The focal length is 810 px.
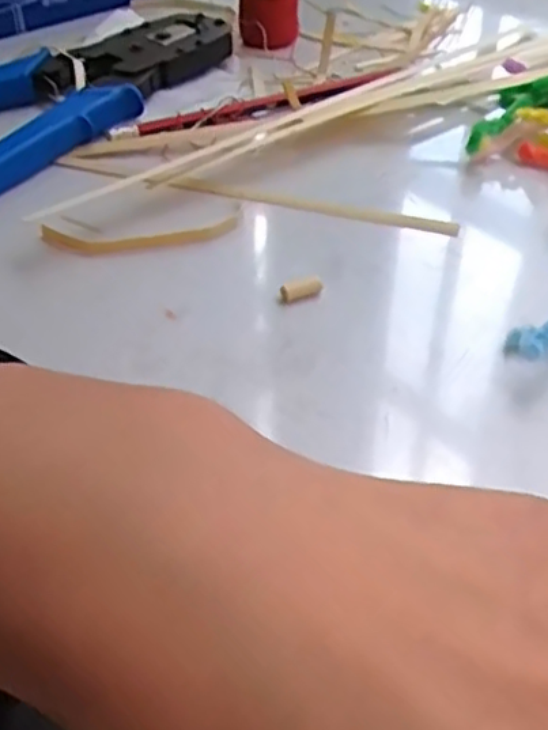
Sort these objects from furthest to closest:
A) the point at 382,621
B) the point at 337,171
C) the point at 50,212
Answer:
the point at 337,171
the point at 50,212
the point at 382,621

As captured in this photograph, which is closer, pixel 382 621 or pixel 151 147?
pixel 382 621

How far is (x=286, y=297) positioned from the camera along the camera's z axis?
0.292 m

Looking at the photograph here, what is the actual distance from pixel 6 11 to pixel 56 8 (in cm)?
3.4

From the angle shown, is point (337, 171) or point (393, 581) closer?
point (393, 581)

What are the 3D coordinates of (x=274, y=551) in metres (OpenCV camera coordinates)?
(0.000, 0.025, 0.107)

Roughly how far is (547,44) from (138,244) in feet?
0.937

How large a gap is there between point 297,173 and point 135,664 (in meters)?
0.297

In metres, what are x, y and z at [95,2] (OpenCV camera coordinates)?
(-0.116, -0.237, 0.519)

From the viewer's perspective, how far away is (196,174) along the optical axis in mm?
346

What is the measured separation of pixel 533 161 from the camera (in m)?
0.365

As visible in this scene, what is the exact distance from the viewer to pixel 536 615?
11.7 centimetres

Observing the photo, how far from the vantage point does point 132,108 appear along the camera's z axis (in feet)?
1.289

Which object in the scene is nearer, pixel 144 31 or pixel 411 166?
pixel 411 166

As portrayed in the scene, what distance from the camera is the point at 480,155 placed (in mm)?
368

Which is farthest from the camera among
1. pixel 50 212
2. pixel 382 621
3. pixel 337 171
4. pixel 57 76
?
pixel 57 76

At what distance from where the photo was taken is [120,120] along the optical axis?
390 mm

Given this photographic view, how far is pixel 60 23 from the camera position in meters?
0.501

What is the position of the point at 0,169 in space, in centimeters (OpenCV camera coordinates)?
(-12.0, -8.6, 35.0)

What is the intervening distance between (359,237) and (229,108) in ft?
0.352

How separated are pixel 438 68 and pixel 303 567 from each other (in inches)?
14.74

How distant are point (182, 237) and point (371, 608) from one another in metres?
0.233

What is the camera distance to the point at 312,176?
14.49 inches
